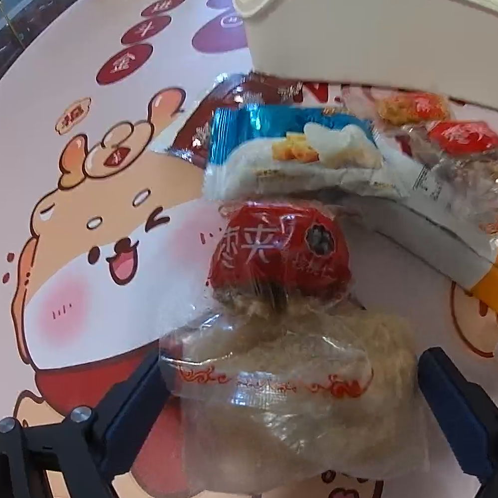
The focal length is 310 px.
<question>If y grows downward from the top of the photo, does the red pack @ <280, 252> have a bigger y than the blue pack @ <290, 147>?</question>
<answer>Yes.</answer>
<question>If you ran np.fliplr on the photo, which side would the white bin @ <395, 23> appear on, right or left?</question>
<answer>Left.</answer>
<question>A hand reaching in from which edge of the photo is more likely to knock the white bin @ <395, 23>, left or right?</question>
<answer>Right.</answer>
